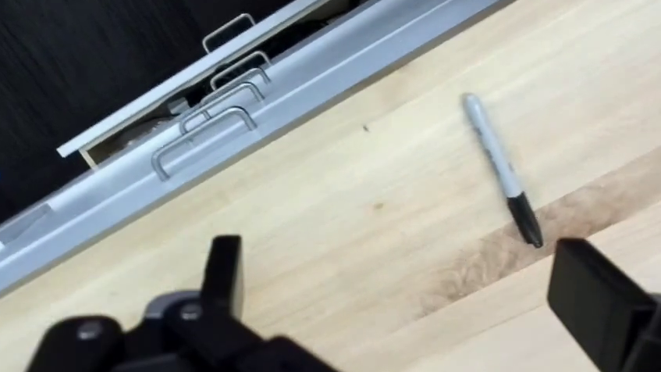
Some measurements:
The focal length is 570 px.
From where the picture was taken, the pale wooden worktop at (x=335, y=212) is about 450mm away.
In the real scene, pixel (x=66, y=72) and the pale wooden worktop at (x=335, y=212) are separated by 1024mm, point to point.
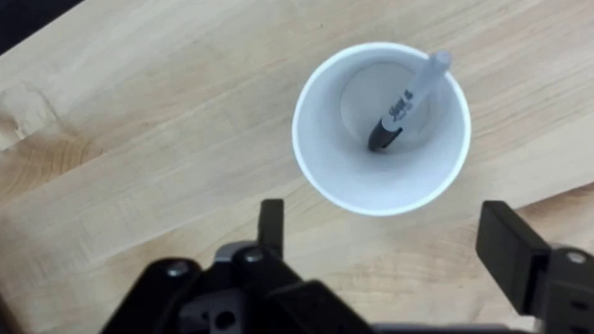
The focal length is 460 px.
From where the picture was taken, pixel (x=398, y=255) is about 357mm away.
In the real scene, pixel (x=342, y=263) and pixel (x=398, y=255) are separated by 45mm, point to point.
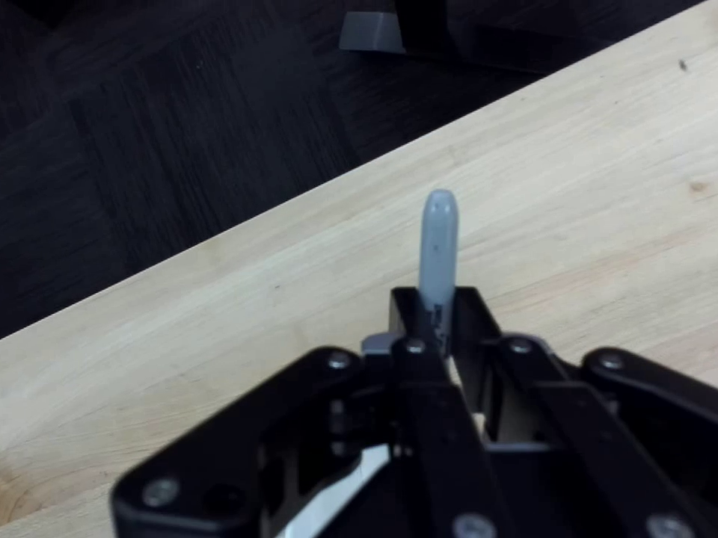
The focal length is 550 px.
From where the picture was taken, the pen at (x=439, y=239) is about 162mm away.
In the real scene, the pen at (x=439, y=239) and pixel (x=292, y=317) are separated by 169mm, point to point.
